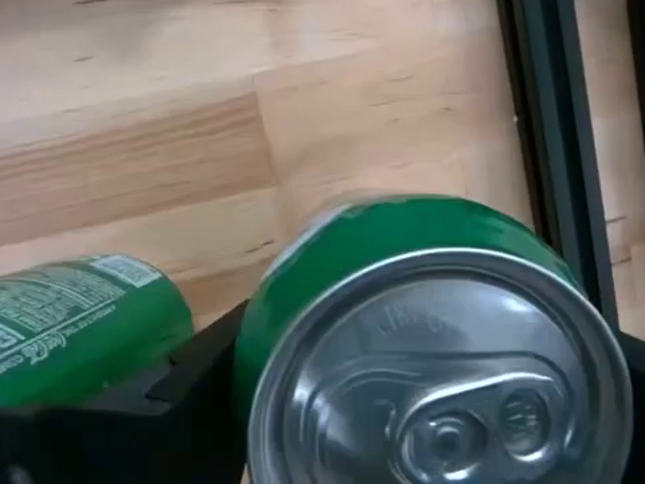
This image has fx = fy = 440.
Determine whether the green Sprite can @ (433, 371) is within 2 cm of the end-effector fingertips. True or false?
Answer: false
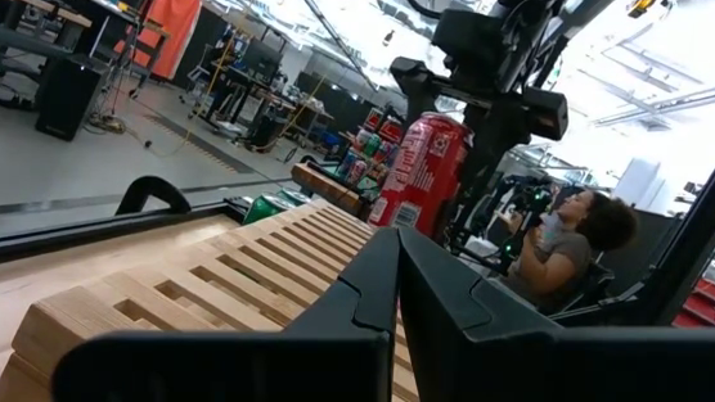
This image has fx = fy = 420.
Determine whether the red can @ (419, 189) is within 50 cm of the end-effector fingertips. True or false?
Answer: true
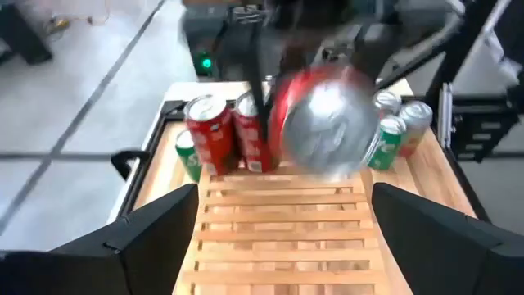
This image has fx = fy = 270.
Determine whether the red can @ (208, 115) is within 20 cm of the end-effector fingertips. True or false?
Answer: false
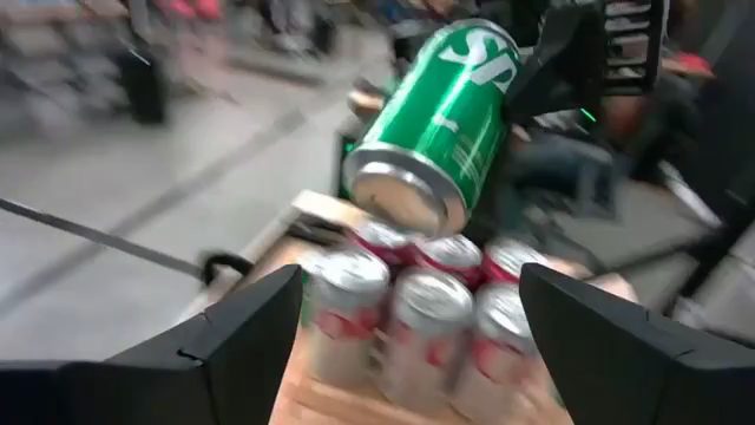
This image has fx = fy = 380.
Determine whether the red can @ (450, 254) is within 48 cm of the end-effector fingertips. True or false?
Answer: true
